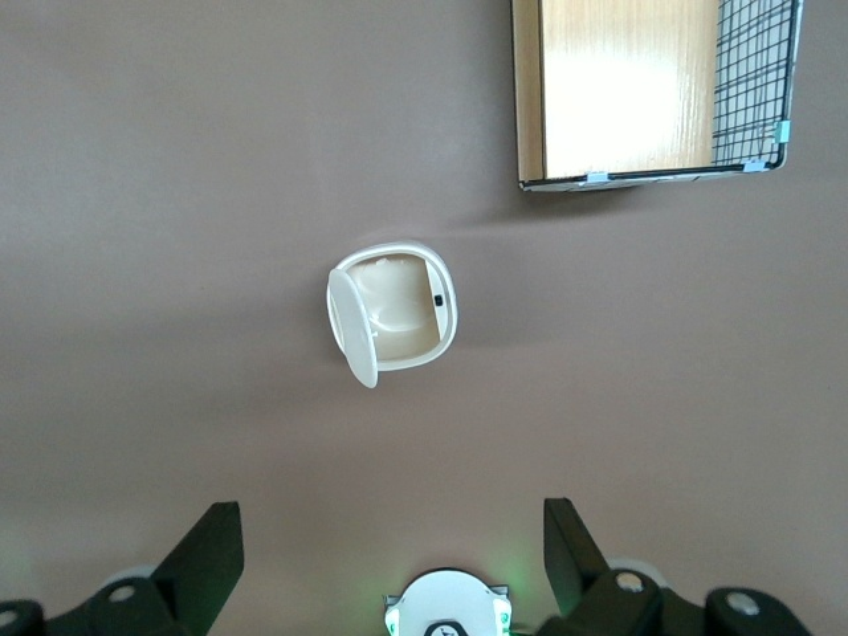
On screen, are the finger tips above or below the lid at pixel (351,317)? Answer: In the image, the finger tips are below the lid at pixel (351,317).
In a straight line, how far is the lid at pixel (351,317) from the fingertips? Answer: I'd put it at 388 mm.
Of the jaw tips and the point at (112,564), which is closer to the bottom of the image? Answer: The point at (112,564) is closer to the bottom edge than the jaw tips.
